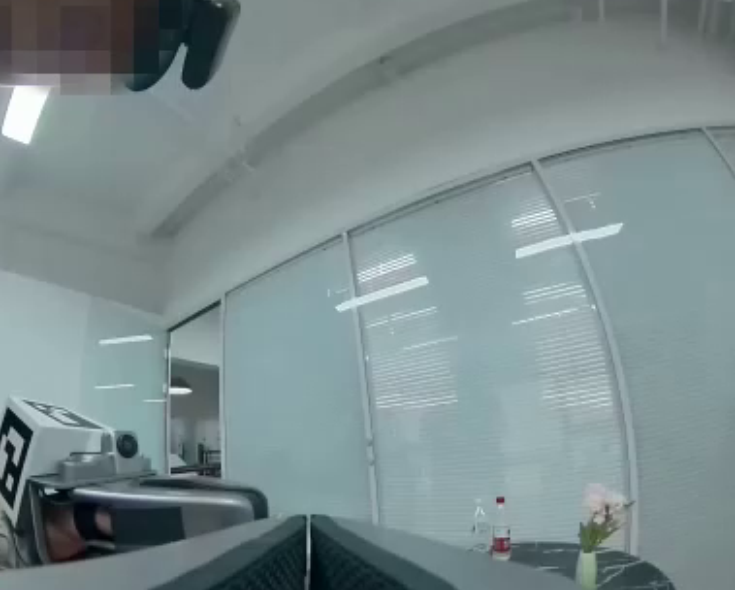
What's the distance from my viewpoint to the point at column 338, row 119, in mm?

2359 millimeters

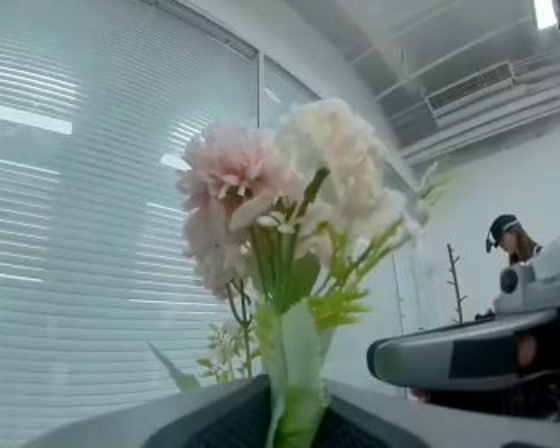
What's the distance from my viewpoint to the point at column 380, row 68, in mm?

2363 millimeters

